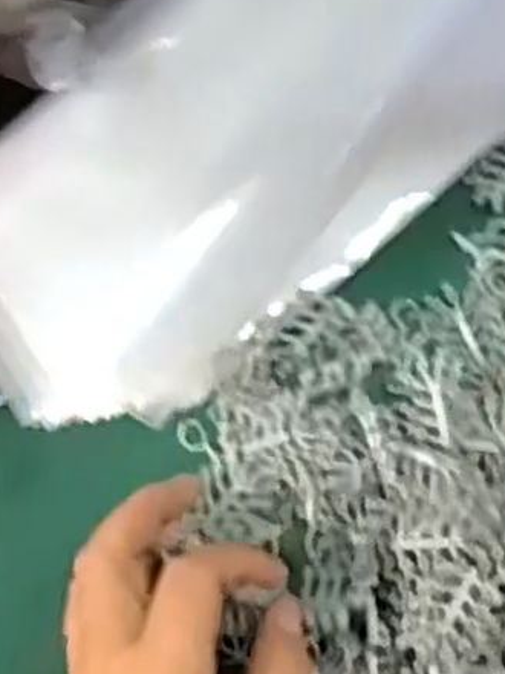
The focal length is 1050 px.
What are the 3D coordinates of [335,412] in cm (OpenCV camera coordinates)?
(3.3, 2.9, 41.4)

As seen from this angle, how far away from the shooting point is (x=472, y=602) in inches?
14.95

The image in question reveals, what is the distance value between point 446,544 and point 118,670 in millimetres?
119

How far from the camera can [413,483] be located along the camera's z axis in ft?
1.27

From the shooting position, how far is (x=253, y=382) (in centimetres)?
42.0

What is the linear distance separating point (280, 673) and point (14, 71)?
236 mm

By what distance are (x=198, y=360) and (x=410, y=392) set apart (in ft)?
0.27

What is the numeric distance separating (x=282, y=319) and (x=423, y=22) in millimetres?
129

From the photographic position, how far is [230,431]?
16.45 inches

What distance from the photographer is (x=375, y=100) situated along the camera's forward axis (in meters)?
0.39

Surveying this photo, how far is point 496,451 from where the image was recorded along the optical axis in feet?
1.30

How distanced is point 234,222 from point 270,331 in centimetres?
5.2

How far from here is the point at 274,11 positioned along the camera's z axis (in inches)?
15.01

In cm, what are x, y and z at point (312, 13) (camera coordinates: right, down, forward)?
(2.2, -12.0, 38.1)

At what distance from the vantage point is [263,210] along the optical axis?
38.9cm

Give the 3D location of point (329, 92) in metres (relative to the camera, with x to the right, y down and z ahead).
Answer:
(0.029, -0.091, 0.386)

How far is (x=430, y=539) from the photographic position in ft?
1.27
